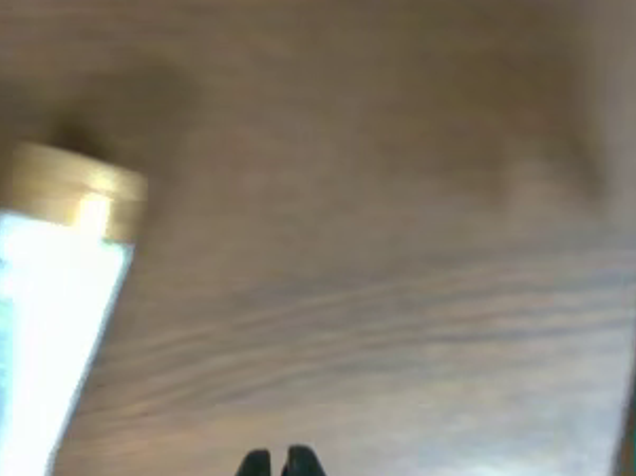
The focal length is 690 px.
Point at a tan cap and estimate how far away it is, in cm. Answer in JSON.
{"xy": [68, 189], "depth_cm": 23.6}
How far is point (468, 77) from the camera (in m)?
0.32
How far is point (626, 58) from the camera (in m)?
0.33
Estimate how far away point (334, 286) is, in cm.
30.8
